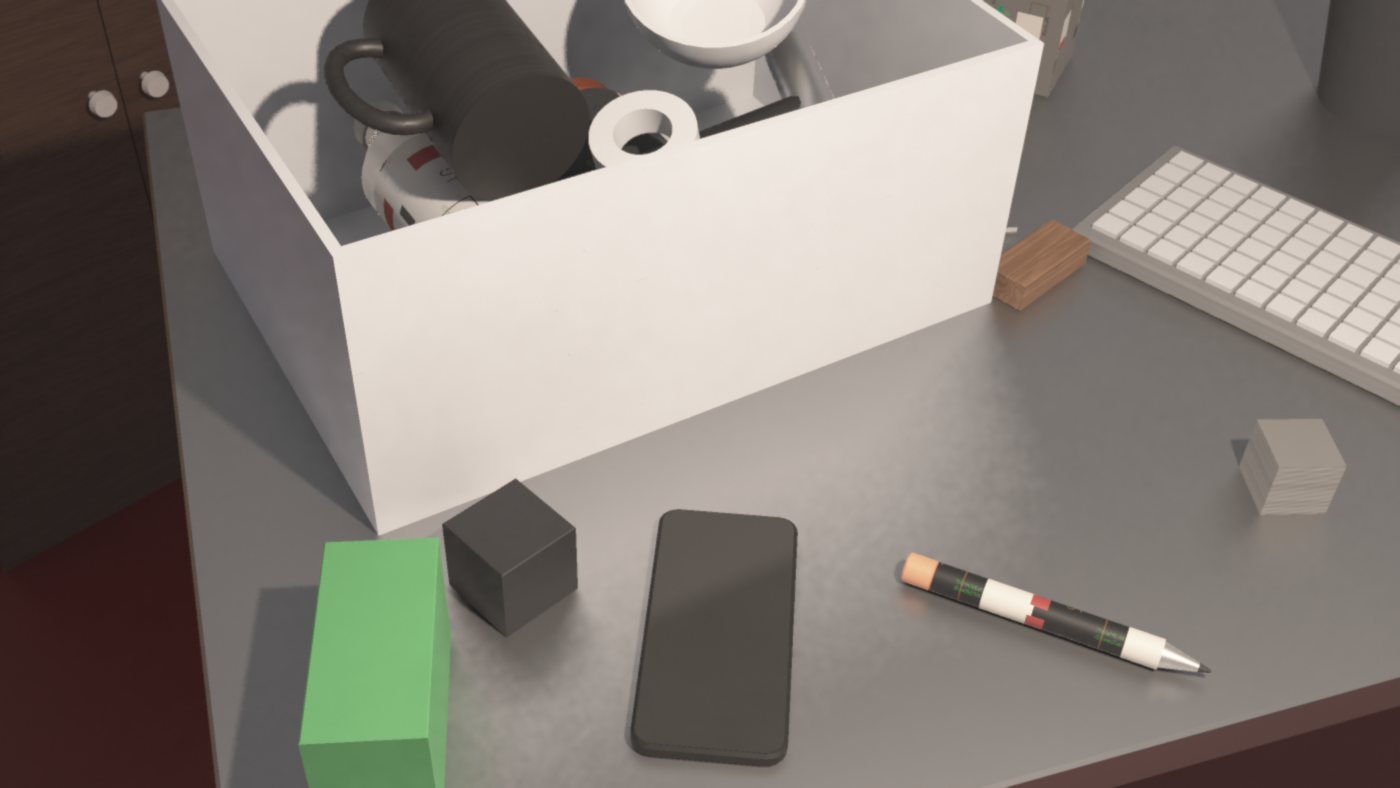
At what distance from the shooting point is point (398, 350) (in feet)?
2.234

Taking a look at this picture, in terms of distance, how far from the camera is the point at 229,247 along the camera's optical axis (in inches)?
33.62

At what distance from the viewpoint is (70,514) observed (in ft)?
6.152

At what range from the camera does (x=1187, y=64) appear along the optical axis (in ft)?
3.632

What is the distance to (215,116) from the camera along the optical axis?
76.0 cm

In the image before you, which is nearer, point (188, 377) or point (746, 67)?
point (188, 377)

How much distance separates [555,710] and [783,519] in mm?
152

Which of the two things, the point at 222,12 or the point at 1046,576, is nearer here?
the point at 1046,576

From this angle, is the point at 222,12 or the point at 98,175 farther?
the point at 98,175

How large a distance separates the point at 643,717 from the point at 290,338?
27.6 centimetres

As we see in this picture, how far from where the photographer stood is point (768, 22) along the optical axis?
0.877 m

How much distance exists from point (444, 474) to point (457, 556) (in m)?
0.058

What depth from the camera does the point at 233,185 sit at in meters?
0.779

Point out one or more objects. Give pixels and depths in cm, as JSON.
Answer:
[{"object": "mug", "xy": [469, 91], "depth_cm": 72.0}]

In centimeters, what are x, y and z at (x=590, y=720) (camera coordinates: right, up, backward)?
(-4.8, -14.3, -67.0)

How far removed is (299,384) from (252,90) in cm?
17.6

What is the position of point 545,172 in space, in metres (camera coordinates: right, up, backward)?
(-0.078, 0.111, -0.768)

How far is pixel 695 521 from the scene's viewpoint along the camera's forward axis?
0.749 metres
